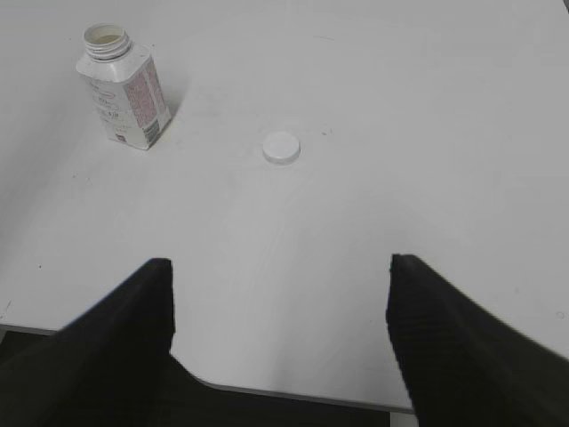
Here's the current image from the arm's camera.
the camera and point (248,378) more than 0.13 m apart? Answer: yes
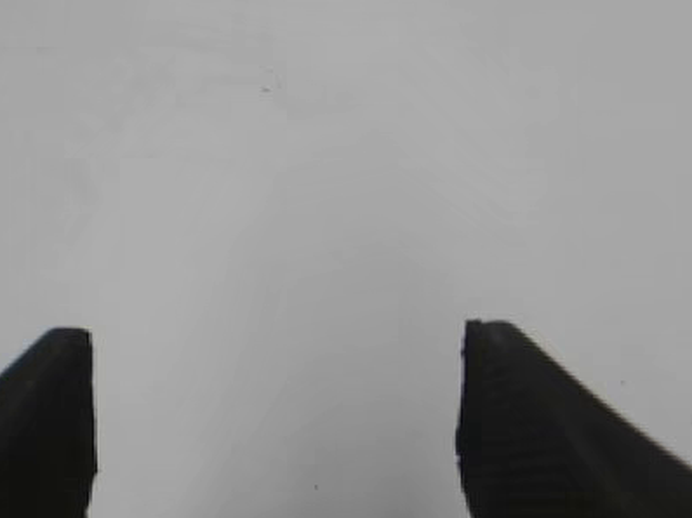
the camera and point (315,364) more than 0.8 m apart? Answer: no
